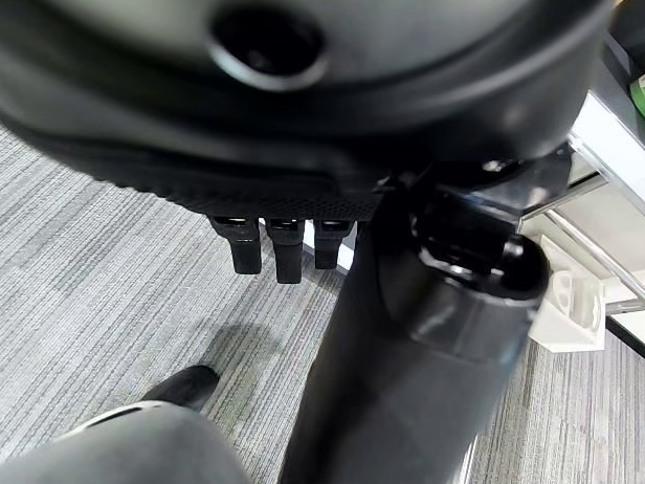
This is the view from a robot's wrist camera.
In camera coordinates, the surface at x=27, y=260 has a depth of 56.0 cm.
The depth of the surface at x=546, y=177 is 6.7 cm.
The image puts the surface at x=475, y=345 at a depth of 6.2 cm.
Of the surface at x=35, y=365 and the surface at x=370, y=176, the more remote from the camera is the surface at x=35, y=365.
